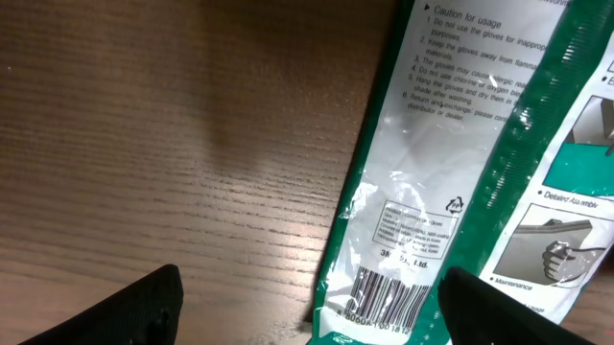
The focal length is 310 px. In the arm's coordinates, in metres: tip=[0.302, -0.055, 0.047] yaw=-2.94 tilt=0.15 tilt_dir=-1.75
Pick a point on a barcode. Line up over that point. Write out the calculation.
Barcode: pixel (387, 302)
Spot straight below the gripper: (300, 205)
Offset right in the picture ~ 0.042 m
Offset up in the picture ~ -0.046 m
Picture right, in the arm's axes = (cos(yaw), sin(yaw)) = (cos(-2.94), sin(-2.94)) = (-0.980, -0.200)
Picture up, in the arm's axes = (-sin(yaw), cos(yaw)) = (0.200, -0.980)
Move = offset right * picture right + offset up * picture up = 0.042 * (-0.980, -0.200) + (-0.046) * (0.200, -0.980) = (-0.050, 0.037) m
Target = tip + move = (0.302, -0.055) + (-0.050, 0.037) = (0.252, -0.018) m
Distance to move = sqrt((-0.050)**2 + 0.037**2) = 0.062 m
Lined up before moving (within 0.02 m)? 0.062 >= 0.02, so no
